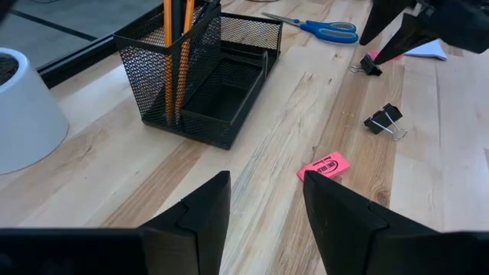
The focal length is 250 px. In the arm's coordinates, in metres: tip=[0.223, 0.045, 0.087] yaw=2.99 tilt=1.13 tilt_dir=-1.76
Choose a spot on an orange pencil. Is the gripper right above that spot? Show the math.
Orange pencil: at (184, 46)
Spot straight below the gripper: (250, 262)
Offset right in the picture ≈ -0.064 m
Offset up in the picture ≈ 0.146 m
Picture right, in the arm's axes = (cos(yaw), sin(yaw)) = (cos(2.99), sin(2.99)) = (-0.989, 0.151)
Picture up, in the arm's axes = (-sin(yaw), cos(yaw)) = (-0.151, -0.989)
Move = offset right × picture right + offset up × picture up = -0.064 × (-0.989, 0.151) + 0.146 × (-0.151, -0.989) = (0.041, -0.154) m
New position = tip + move = (0.223, 0.045) + (0.041, -0.154) = (0.264, -0.109) m
Length of the move = √(0.041² + (-0.154)²) = 0.159 m
Lined up (within 0.02 m)? 0.159 ≥ 0.02, so no
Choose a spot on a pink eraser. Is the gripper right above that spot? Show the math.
Pink eraser: at (331, 164)
Spot straight below the gripper: (250, 262)
Offset right in the picture ≈ 0.079 m
Offset up in the picture ≈ 0.087 m
Picture right, in the arm's axes = (cos(yaw), sin(yaw)) = (cos(2.99), sin(2.99)) = (-0.989, 0.151)
Picture up, in the arm's axes = (-sin(yaw), cos(yaw)) = (-0.151, -0.989)
Move = offset right × picture right + offset up × picture up = 0.079 × (-0.989, 0.151) + 0.087 × (-0.151, -0.989) = (-0.091, -0.074) m
New position = tip + move = (0.223, 0.045) + (-0.091, -0.074) = (0.132, -0.029) m
Length of the move = √((-0.091)² + (-0.074)²) = 0.117 m
Lined up (within 0.02 m)? 0.117 ≥ 0.02, so no
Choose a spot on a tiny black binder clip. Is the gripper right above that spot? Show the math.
Tiny black binder clip: at (386, 117)
Spot straight below the gripper: (250, 262)
Offset right in the picture ≈ 0.145 m
Offset up in the picture ≈ 0.141 m
Picture right, in the arm's axes = (cos(yaw), sin(yaw)) = (cos(2.99), sin(2.99)) = (-0.989, 0.151)
Picture up, in the arm's axes = (-sin(yaw), cos(yaw)) = (-0.151, -0.989)
Move = offset right × picture right + offset up × picture up = 0.145 × (-0.989, 0.151) + 0.141 × (-0.151, -0.989) = (-0.165, -0.118) m
New position = tip + move = (0.223, 0.045) + (-0.165, -0.118) = (0.058, -0.073) m
Length of the move = √((-0.165)² + (-0.118)²) = 0.203 m
Lined up (within 0.02 m)? 0.203 ≥ 0.02, so no
